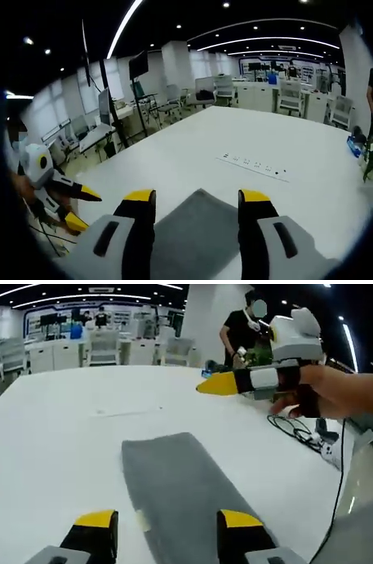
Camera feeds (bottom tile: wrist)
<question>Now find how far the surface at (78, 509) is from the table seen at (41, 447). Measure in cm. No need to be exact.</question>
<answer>Somewhere around 20 cm.</answer>
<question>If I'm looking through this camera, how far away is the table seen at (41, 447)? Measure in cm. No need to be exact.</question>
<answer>Somewhere near 29 cm.</answer>
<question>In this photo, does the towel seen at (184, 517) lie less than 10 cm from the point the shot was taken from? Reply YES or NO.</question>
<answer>NO</answer>
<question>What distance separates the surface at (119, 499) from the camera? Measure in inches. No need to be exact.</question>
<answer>Approximately 10 in.</answer>
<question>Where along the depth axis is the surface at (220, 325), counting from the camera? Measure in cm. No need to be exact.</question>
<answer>Roughly 281 cm from the viewpoint.</answer>
